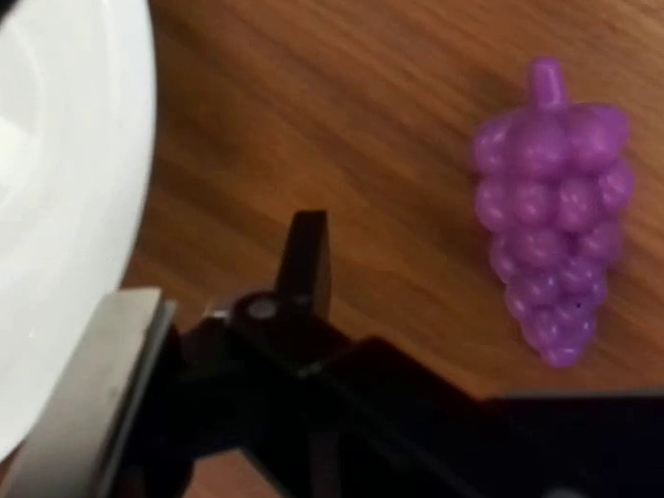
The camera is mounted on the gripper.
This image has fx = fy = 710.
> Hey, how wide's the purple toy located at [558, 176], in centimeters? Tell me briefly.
Width-wise, the purple toy located at [558, 176] comes in at 3.9 centimeters.
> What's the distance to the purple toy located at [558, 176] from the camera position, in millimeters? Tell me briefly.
Looking through the camera, the purple toy located at [558, 176] is about 185 millimeters away.
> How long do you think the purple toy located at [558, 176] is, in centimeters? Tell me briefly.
Tip to tip, the purple toy located at [558, 176] measures about 9.2 centimeters.
